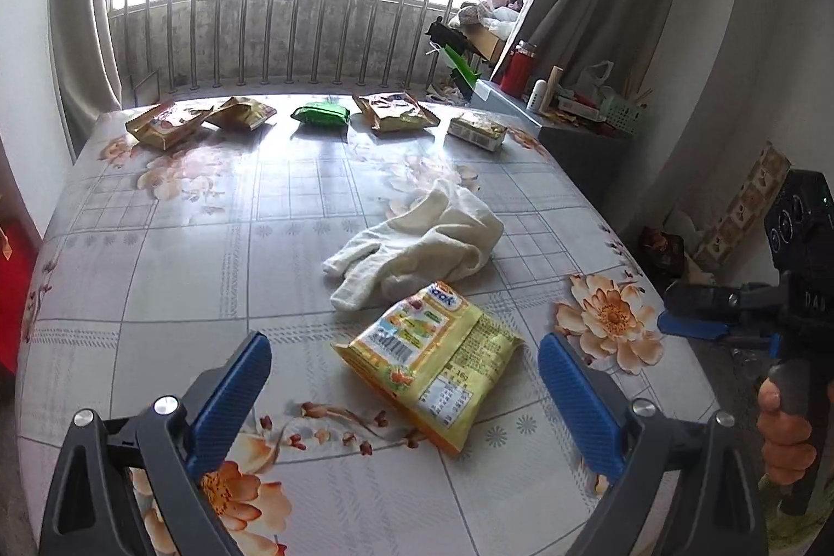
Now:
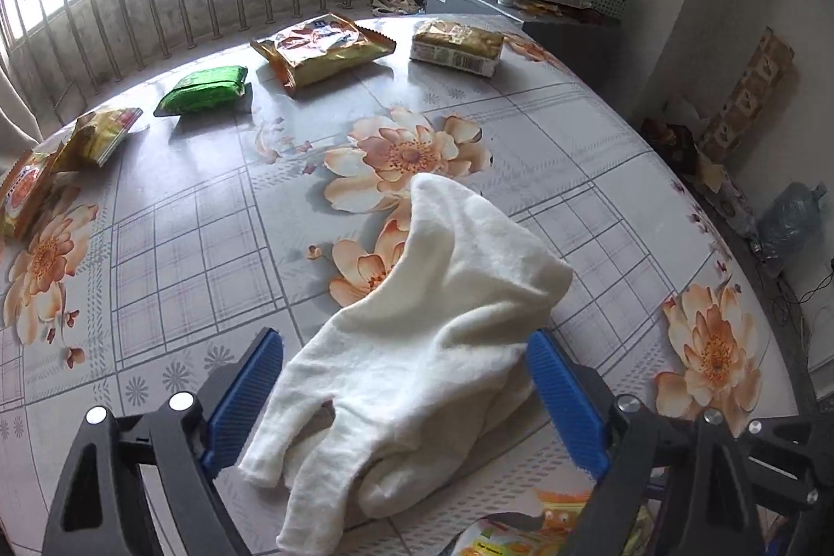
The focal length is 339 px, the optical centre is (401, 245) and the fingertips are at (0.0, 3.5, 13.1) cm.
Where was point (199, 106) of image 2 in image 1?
[320, 121]
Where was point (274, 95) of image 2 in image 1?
[363, 131]
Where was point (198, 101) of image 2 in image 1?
[320, 119]
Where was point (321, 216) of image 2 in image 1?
[386, 188]
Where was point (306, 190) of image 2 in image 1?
[379, 177]
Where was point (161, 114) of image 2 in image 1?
[296, 118]
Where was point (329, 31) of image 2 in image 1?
[402, 103]
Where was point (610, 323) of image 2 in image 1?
[528, 268]
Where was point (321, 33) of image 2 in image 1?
[398, 104]
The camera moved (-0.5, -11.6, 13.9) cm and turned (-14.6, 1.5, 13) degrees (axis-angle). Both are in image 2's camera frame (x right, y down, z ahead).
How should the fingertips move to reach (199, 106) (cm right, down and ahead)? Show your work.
Same point in image 1: (320, 121)
Lens distortion: too large to triangulate
Estimated depth ≈ 20.1 cm
Right of the camera ≈ -14.9 cm
Down from the camera ≈ -10.3 cm
Offset = (right, down, depth) - fingertips = (-14.9, -10.3, 20.1) - (0.0, 3.5, 13.1) = (-14.9, -13.8, 7.0) cm
Would closing now pinch that exact spot? no
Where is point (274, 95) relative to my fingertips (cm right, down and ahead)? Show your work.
Same point in image 1: (363, 131)
Lens distortion: too large to triangulate
Estimated depth ≈ 22.3 cm
Right of the camera ≈ -9.5 cm
Down from the camera ≈ -11.2 cm
Offset = (right, down, depth) - fingertips = (-9.5, -11.2, 22.3) - (0.0, 3.5, 13.1) = (-9.5, -14.7, 9.2) cm
Would closing now pinch that exact spot? no
